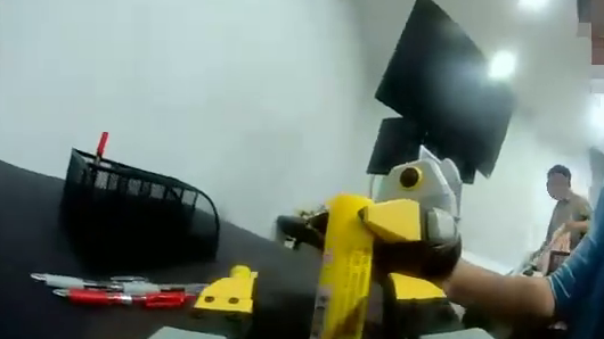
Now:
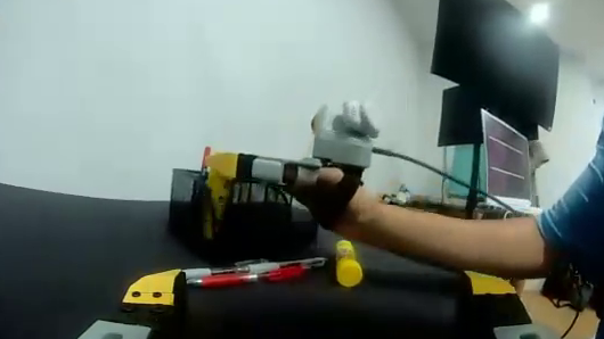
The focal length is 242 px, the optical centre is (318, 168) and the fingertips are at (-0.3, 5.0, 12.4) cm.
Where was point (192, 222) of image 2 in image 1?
[78, 211]
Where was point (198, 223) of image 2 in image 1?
[84, 215]
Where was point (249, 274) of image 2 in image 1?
[122, 295]
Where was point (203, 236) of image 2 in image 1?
[85, 232]
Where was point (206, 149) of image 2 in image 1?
[104, 135]
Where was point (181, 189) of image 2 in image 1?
[75, 171]
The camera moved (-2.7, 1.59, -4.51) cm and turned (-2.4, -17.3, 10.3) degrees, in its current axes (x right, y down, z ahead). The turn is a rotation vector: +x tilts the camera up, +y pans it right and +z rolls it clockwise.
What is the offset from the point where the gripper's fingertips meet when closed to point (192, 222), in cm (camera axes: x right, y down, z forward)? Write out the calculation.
In image 1: (78, 211)
Lens distortion: too large to triangulate
Depth by eye ≈ 28.2 cm
Right of the camera ≈ -16.7 cm
Down from the camera ≈ 7.2 cm
From the fingertips = (right, down, depth) - fingertips = (-16.7, 7.2, 28.2) - (-0.3, 5.0, 12.4) = (-16.4, 2.2, 15.8) cm
Would closing now pinch that exact spot? no
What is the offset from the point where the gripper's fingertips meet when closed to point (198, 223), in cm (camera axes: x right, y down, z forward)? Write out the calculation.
In image 1: (84, 215)
Lens distortion: too large to triangulate
Depth by eye ≈ 27.4 cm
Right of the camera ≈ -15.2 cm
Down from the camera ≈ 7.0 cm
From the fingertips = (right, down, depth) - fingertips = (-15.2, 7.0, 27.4) - (-0.3, 5.0, 12.4) = (-14.9, 2.0, 15.0) cm
Would closing now pinch that exact spot? no
